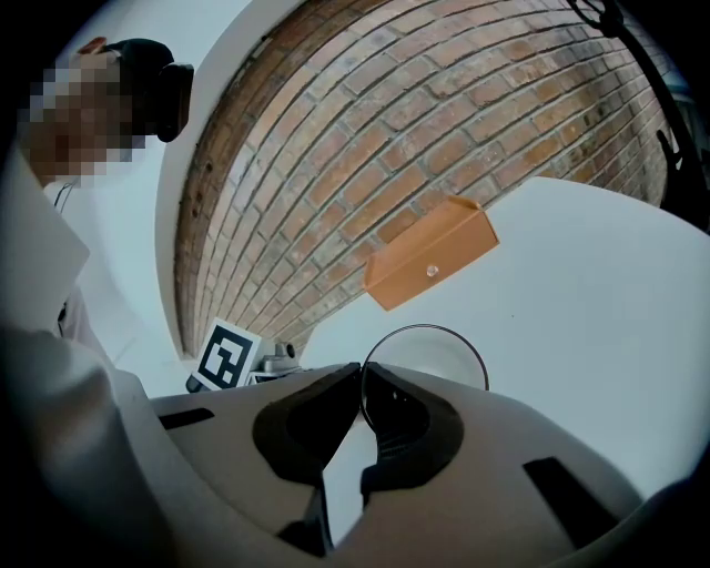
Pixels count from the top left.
For point [269, 281] and point [354, 133], whose distance to the camera is larger?
(a) point [354, 133]
(b) point [269, 281]
-> b
How much further from the camera does point [315, 284] appear to be than point [472, 178]?
(a) 0.369m
(b) 0.220m
-> b
Distance between point [354, 133] and the orange box at [433, 254] please
(a) 0.295m
(b) 0.184m
-> a
I wonder if point [331, 325] is further away from the camera than the orange box at [433, 254].
(a) No
(b) Yes
-> b
nearer the camera? point [475, 237] or point [411, 165]
(a) point [411, 165]
(b) point [475, 237]
-> b
How far is it from point [472, 178] over to point [475, 237]?
(a) 0.177m
(b) 0.277m
(c) 0.672m
(d) 0.431m
-> a
Now find how far point [315, 284] is from point [411, 165].
(a) 0.068m
(b) 0.405m
(c) 0.224m
(d) 0.123m
-> b
If you stretched a string from point [331, 325] straight to point [269, 281], how long would it be?
(a) 0.371m
(b) 0.264m
-> b
